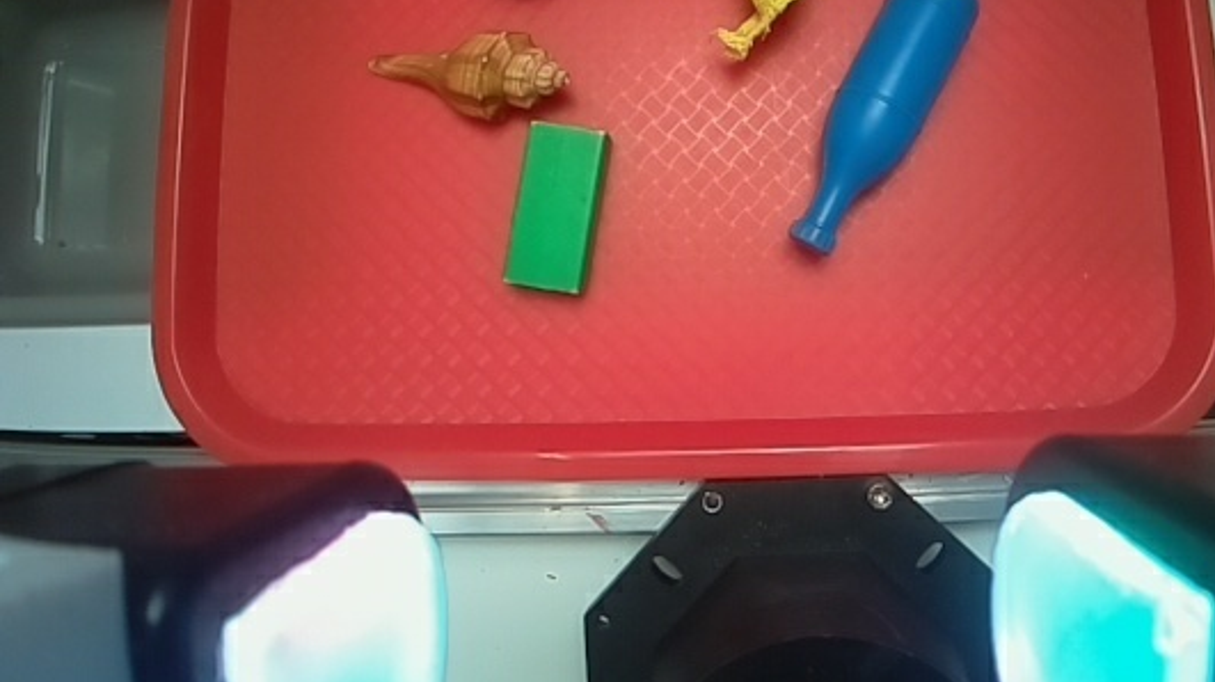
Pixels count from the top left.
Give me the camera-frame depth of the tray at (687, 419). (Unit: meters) 0.285
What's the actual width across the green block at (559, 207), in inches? 1.3
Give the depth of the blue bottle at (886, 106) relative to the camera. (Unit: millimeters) 271
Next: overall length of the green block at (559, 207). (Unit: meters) 0.062
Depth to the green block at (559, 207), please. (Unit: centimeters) 28.1
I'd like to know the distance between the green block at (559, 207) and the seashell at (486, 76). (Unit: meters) 0.054
